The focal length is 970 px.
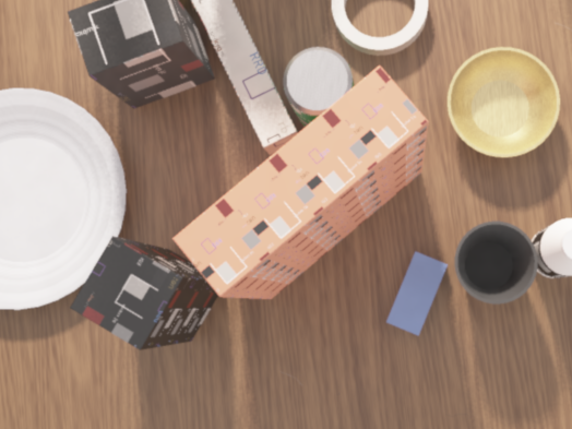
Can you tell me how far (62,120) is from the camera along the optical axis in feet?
3.475

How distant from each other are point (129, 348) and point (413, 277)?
0.309 m

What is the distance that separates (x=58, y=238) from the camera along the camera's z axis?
1.059 m

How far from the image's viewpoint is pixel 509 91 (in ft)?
3.330

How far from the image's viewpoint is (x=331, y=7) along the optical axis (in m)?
1.051

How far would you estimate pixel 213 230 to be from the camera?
2.461ft

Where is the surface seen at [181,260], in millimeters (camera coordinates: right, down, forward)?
(-105, 47, 999)

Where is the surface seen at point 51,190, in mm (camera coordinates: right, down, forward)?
(-250, -26, 1064)

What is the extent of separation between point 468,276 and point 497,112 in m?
0.175

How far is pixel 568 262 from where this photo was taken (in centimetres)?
87.6

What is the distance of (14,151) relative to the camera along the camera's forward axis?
1.073 meters

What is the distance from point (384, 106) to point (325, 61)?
192mm

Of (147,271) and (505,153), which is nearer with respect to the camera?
(147,271)

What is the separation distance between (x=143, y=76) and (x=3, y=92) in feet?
0.602

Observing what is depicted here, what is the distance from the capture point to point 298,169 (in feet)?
2.450
